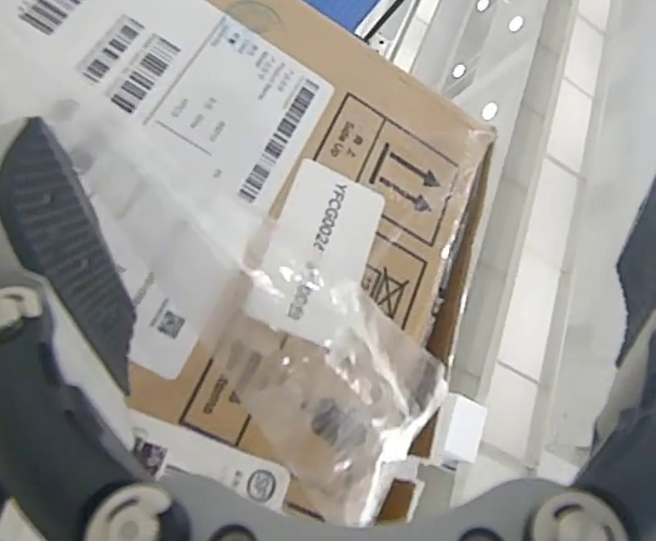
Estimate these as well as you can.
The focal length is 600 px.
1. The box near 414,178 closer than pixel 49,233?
no
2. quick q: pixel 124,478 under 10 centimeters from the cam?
yes
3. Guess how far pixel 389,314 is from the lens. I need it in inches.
approx. 7.1 inches
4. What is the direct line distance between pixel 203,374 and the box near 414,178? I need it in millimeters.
approx. 86 millimeters
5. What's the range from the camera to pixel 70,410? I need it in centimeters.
approx. 7.9 centimeters
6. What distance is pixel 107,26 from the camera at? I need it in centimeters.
approx. 15.4 centimeters
